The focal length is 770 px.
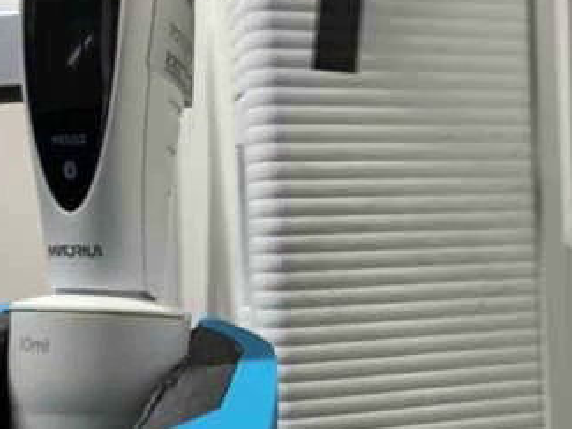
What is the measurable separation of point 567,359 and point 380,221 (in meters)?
0.106

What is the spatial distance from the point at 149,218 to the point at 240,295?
22.5 cm

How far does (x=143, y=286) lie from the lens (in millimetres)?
123

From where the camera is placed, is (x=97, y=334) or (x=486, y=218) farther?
(x=486, y=218)

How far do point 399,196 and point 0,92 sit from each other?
0.204 meters

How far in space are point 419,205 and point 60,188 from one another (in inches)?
8.66

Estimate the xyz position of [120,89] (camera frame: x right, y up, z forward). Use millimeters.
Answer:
(-25, 19, 121)

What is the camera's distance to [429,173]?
324 mm

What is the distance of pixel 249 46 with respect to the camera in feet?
1.064

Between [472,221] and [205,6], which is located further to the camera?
[205,6]

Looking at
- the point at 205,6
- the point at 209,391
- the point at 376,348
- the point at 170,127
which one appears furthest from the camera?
the point at 205,6

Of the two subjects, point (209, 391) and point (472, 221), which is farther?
point (472, 221)

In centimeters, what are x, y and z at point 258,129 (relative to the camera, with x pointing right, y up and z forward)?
(-1.1, 3.4, 31.9)

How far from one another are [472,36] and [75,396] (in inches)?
10.34

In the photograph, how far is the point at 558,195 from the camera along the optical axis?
13.10 inches

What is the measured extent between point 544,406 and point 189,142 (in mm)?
228

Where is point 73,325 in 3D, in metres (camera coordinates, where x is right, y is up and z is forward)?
(-0.030, -0.016, 0.113)

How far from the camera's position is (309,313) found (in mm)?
314

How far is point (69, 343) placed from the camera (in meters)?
0.113

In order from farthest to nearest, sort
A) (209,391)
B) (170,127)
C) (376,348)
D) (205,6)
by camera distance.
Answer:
(205,6) → (376,348) → (170,127) → (209,391)

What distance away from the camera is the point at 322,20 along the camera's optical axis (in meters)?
0.319

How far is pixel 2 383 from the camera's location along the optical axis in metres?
0.119

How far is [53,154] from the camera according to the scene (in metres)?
0.123
